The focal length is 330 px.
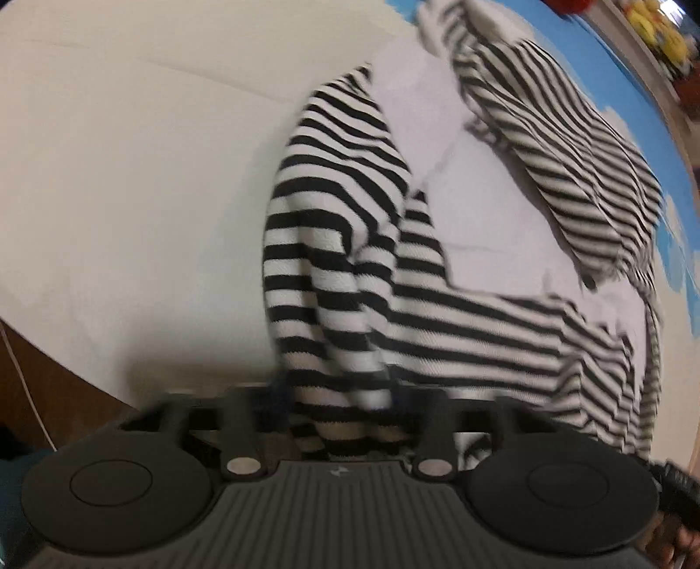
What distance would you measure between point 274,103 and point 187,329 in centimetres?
15.5

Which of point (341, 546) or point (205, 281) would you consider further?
point (205, 281)

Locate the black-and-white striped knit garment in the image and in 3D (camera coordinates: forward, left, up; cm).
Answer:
[350, 245], at (14.8, -0.4, 2.2)

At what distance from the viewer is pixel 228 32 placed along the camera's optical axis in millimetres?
186

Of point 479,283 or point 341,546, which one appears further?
point 479,283

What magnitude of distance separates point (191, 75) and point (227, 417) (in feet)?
0.733

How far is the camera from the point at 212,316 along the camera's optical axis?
164 millimetres

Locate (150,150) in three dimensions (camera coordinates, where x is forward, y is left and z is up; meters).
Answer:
(0.162, 0.119, 0.089)

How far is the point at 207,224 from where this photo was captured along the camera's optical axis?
6.64 inches

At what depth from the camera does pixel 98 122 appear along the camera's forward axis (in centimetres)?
15.0

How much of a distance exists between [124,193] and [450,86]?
0.260 m

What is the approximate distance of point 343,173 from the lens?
0.501 ft

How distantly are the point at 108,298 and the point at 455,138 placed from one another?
10.06 inches

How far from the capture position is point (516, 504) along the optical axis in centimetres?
4.5

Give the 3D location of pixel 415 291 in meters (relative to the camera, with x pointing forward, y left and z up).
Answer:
(0.184, -0.042, 0.001)

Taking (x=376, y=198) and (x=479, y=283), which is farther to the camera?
(x=479, y=283)

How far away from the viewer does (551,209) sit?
24.6 cm

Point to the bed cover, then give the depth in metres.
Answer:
[131, 197], 0.156 metres

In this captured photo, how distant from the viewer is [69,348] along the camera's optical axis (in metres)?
0.134
